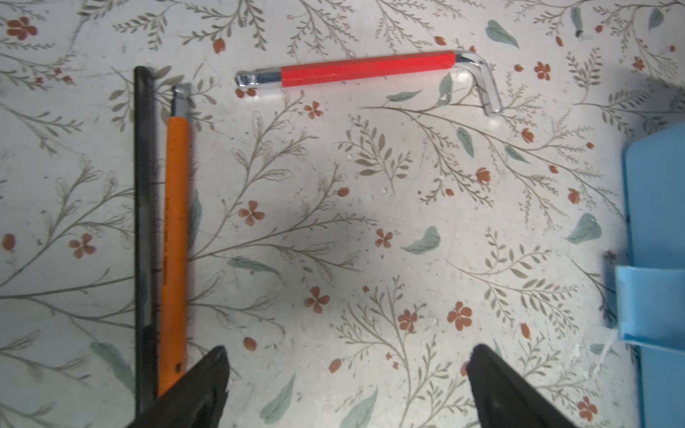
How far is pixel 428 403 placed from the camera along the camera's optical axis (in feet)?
0.517

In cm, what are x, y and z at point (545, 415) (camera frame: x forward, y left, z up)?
(6.3, -4.9, -4.6)

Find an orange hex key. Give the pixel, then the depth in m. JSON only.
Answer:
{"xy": [175, 240], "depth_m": 0.144}

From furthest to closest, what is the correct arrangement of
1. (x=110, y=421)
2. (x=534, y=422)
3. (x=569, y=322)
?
(x=569, y=322) → (x=110, y=421) → (x=534, y=422)

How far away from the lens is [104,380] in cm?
13.7

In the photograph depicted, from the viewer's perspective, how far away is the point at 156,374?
136 mm

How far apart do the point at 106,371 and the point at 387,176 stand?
18.4 centimetres

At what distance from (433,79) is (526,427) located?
0.197 m

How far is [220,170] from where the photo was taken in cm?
16.2

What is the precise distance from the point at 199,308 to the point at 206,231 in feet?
0.132

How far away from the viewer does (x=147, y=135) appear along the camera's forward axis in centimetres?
15.3

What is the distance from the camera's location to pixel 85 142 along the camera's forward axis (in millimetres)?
153

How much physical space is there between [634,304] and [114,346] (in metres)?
0.319

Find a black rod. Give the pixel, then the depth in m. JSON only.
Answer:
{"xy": [143, 219], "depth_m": 0.145}

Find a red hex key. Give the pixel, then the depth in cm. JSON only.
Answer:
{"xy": [367, 67], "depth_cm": 18.0}

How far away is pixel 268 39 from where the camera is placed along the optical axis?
180 mm

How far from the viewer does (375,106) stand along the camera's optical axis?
0.185m

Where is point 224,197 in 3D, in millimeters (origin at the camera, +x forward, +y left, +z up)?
(160, 71, 9)

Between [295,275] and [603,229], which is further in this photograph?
[603,229]

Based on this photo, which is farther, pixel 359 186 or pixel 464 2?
pixel 464 2
